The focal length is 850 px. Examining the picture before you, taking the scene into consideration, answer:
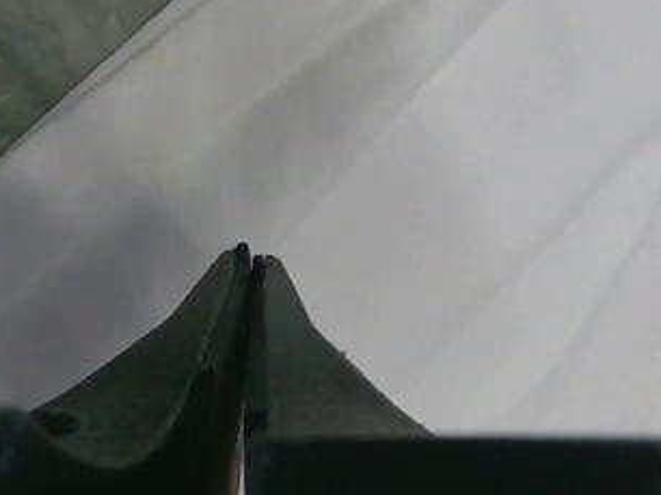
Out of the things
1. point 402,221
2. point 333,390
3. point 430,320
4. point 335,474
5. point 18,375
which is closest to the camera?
point 335,474

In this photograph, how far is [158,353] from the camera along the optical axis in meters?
0.097

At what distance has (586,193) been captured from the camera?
0.977 feet

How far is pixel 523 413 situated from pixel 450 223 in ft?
0.320

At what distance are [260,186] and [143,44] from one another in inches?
1.95

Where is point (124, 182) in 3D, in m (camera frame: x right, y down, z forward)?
(-0.047, -0.015, 0.191)

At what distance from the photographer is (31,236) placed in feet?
0.598

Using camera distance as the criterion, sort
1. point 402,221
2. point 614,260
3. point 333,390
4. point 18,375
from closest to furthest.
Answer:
1. point 333,390
2. point 18,375
3. point 402,221
4. point 614,260

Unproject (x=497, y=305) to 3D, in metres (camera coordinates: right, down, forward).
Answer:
(0.056, 0.019, 0.291)

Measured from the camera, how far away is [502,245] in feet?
0.919

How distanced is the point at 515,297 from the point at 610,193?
5.3cm

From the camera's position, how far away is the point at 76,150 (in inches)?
7.13

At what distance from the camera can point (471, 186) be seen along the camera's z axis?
261mm

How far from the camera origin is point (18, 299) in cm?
18.6

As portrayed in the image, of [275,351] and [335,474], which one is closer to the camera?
[335,474]

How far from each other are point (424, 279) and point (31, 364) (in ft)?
0.397

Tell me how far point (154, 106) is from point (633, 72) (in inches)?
7.03

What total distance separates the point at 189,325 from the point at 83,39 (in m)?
0.091

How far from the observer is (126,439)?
0.071m

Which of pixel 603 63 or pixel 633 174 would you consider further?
pixel 633 174

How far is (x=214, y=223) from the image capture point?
0.210 metres

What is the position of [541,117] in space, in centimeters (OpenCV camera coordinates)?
(6.6, -4.1, 26.9)

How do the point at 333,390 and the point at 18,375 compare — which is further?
the point at 18,375
